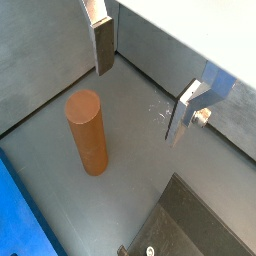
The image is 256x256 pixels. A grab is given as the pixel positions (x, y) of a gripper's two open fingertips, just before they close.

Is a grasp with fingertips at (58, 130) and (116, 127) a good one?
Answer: Yes

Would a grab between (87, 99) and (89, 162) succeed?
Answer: Yes

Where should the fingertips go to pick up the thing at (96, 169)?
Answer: [[62, 137], [110, 118]]

